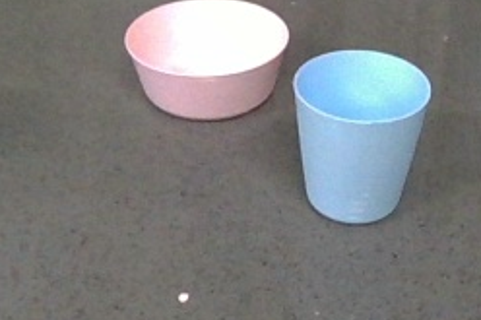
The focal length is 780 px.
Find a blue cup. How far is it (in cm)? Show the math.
Location: (363, 101)
Opposite edges: (362, 51), (362, 222)
Size in the image = 222 - 51 = 171 px
True size ≈ 10.3 cm
Depth = focal length · true size / size in the image = 780 · 10.3 / 171 = 47.0 cm
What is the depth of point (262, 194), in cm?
49.1
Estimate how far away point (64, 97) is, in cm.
59.2
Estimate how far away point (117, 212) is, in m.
0.477
